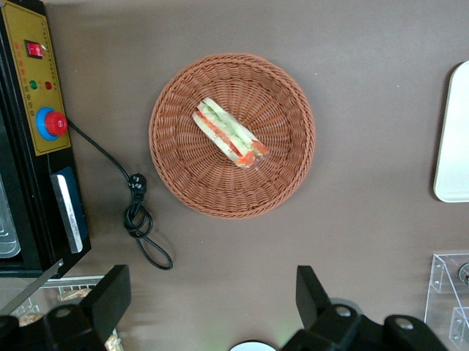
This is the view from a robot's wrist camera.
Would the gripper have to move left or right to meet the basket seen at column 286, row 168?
right
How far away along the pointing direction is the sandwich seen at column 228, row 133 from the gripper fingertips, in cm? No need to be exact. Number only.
31
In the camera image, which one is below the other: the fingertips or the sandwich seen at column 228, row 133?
The fingertips.
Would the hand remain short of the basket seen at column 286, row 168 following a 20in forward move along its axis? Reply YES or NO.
NO.
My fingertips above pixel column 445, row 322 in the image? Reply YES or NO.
YES.
